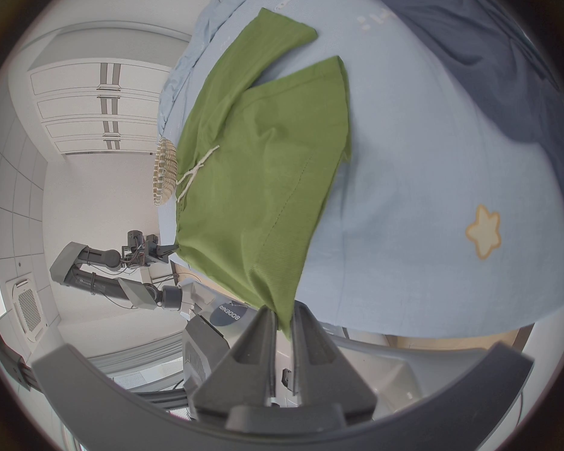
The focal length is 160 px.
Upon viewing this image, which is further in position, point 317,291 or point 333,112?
point 317,291

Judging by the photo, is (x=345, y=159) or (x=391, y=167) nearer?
(x=391, y=167)

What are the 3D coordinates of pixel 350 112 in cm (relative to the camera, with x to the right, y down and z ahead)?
(6.5, -10.6, 12.0)

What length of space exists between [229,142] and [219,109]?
2.70 inches

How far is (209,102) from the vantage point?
23.5cm

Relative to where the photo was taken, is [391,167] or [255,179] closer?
[391,167]

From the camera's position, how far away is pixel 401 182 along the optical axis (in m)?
0.10

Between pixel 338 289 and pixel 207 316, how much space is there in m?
0.25

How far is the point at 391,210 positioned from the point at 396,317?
0.10 m

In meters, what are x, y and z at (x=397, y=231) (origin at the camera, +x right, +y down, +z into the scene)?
(0.094, 0.005, 0.109)

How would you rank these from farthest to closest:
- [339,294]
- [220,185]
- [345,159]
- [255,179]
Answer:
[220,185] > [255,179] > [339,294] > [345,159]

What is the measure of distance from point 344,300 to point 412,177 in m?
0.13

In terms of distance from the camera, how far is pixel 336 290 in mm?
149

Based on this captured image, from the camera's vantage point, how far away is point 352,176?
5.11 inches

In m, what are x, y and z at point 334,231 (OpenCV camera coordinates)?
(0.051, 0.006, 0.147)

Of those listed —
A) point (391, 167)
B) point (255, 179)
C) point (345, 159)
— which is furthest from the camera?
point (255, 179)

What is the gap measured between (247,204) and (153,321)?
3.99 m

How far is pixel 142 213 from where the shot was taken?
2419 millimetres

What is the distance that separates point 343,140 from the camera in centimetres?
12.2

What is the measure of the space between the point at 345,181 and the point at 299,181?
43 mm

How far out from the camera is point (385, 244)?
116 millimetres

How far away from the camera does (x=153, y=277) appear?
258.2cm

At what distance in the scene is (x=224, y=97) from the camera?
8.20 inches
